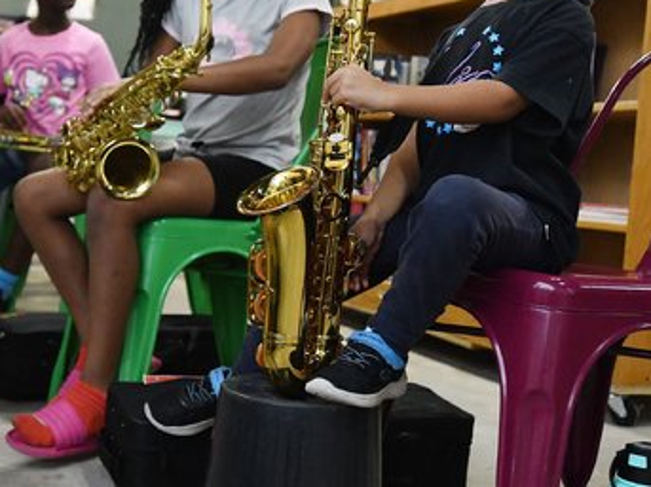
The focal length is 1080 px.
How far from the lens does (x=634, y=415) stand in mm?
2818

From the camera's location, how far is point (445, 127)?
1.77 m

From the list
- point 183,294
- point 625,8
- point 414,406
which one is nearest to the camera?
point 414,406

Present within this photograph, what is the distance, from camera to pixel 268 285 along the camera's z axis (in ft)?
5.42

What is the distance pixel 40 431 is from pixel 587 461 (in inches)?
41.1

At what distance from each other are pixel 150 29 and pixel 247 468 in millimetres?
1387

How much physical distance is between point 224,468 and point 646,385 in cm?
167

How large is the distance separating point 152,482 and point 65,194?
0.70 metres

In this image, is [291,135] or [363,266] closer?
[363,266]

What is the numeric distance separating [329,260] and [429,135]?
31 cm

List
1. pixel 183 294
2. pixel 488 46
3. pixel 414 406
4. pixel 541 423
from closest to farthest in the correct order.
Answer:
pixel 541 423
pixel 488 46
pixel 414 406
pixel 183 294

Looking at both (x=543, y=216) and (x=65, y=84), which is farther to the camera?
(x=65, y=84)

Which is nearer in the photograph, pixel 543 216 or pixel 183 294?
pixel 543 216

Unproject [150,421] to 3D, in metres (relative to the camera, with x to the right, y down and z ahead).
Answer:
(-0.31, 0.31, 1.90)

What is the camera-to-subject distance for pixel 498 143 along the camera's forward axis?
1675 millimetres

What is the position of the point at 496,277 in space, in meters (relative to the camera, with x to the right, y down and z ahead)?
(0.25, 0.05, 1.57)

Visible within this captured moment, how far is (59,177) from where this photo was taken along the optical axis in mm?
2311

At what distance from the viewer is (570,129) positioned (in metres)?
1.73

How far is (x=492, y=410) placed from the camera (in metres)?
2.93

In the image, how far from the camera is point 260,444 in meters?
1.49

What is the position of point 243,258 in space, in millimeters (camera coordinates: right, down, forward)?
(-179, 33, 2351)

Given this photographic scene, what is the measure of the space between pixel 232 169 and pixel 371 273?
1.91 feet

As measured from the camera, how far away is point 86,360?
221 cm
